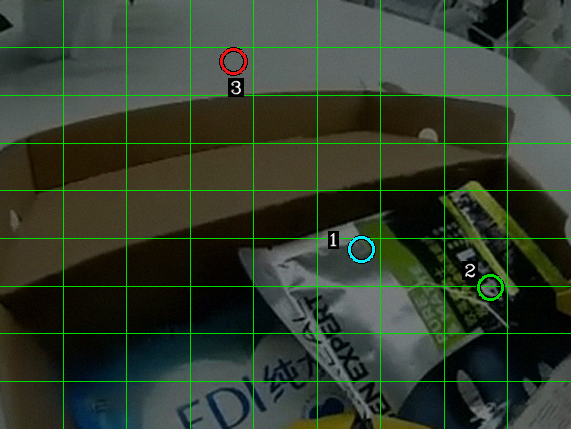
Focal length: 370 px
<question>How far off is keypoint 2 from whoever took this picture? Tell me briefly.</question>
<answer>The camera is 15.0 cm from keypoint 2.</answer>
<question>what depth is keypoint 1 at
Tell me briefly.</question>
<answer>I'd say 15.5 cm.</answer>
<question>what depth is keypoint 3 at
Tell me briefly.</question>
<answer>It's roughly 43.9 cm from the lens.</answer>
